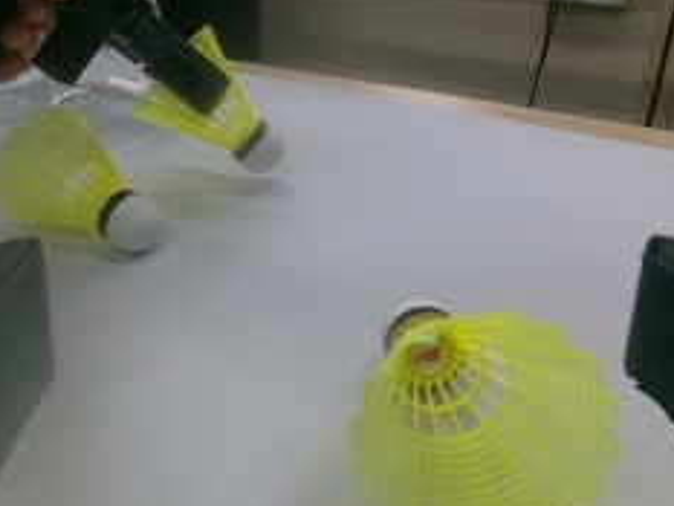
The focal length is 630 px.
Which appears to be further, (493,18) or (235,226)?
(493,18)

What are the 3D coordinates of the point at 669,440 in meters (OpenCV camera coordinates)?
(0.100, 0.057, 0.202)

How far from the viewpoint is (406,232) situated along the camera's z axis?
312 mm

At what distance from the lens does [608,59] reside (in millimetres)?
1402

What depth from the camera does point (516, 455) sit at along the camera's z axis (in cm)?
18.5

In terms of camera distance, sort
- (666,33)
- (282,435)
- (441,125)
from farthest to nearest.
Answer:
(666,33) > (441,125) > (282,435)

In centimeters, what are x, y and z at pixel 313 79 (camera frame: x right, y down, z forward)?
(-2.2, -15.9, 56.7)

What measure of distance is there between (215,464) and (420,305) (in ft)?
0.272

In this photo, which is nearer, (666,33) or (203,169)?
(203,169)

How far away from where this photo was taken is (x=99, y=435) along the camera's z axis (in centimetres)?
19.5

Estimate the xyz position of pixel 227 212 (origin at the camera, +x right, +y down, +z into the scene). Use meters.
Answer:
(-0.059, -0.022, 0.328)

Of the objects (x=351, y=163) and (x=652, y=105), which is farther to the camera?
(x=652, y=105)

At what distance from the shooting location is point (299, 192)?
0.350m

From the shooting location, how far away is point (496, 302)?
0.262 meters

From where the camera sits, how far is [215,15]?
3.786ft

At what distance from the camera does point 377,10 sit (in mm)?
1622

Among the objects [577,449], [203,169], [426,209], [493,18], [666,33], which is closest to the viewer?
[577,449]

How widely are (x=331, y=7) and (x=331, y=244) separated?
5.048 feet

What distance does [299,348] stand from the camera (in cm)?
23.5

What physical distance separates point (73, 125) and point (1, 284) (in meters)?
0.243

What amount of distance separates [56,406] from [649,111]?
147.8cm

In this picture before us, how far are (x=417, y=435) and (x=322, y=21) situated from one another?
168.0cm

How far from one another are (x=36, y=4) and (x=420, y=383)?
221mm
